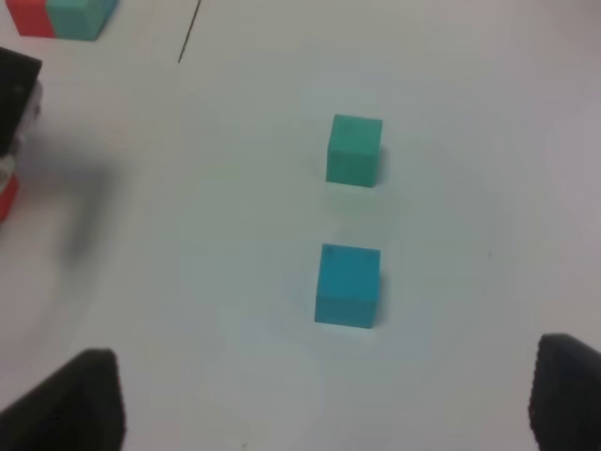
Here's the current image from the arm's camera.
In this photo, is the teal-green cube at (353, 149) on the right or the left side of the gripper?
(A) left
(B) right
(B)

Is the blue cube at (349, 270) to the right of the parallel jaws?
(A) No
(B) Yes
(B)

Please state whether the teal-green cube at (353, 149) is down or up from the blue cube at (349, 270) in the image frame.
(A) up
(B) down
(A)

